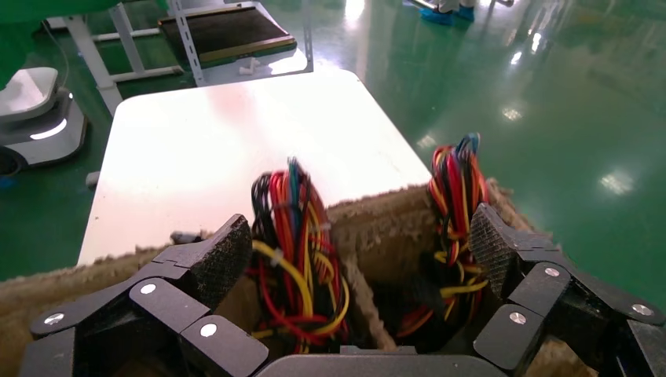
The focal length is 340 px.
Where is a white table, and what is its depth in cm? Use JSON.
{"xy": [235, 141], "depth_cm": 70.6}
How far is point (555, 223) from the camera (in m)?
1.448
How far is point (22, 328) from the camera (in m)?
0.168
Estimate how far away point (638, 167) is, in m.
1.688
